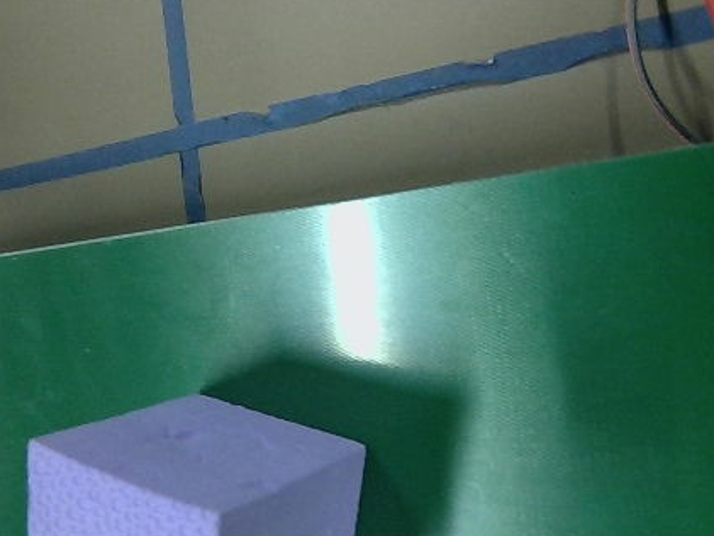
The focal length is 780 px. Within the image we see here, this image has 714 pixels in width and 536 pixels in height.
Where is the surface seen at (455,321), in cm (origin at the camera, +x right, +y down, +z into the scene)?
(2.5, 1.4, 19.8)

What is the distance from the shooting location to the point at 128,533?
0.581 feet

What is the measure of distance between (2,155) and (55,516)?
0.803 feet

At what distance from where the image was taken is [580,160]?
24.8 centimetres

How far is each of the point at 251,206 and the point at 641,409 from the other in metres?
0.182

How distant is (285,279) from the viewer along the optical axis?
0.223 metres

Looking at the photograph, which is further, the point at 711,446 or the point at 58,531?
the point at 58,531

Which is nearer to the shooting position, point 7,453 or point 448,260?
point 448,260

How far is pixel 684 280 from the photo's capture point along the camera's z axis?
170 millimetres

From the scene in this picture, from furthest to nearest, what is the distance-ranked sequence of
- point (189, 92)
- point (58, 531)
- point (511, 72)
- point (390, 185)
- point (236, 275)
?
point (189, 92), point (390, 185), point (511, 72), point (236, 275), point (58, 531)

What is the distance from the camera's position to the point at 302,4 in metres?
0.295

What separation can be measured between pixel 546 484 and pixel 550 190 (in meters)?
0.071

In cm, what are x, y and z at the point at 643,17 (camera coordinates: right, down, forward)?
(8.5, -7.4, 23.6)

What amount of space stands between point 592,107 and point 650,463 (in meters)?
0.117

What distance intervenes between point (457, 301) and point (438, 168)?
0.086 m

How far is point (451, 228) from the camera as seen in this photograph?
19.7cm

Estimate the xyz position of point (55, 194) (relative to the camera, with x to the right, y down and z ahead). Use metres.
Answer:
(-0.139, -0.034, 0.367)

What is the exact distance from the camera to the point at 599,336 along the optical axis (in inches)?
7.09

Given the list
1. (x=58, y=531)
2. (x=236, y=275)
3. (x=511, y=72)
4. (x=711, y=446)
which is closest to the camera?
(x=711, y=446)

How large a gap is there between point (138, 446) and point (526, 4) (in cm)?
17.8

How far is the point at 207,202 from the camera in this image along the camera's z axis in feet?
1.059

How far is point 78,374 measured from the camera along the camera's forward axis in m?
0.268

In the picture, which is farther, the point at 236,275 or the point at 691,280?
the point at 236,275
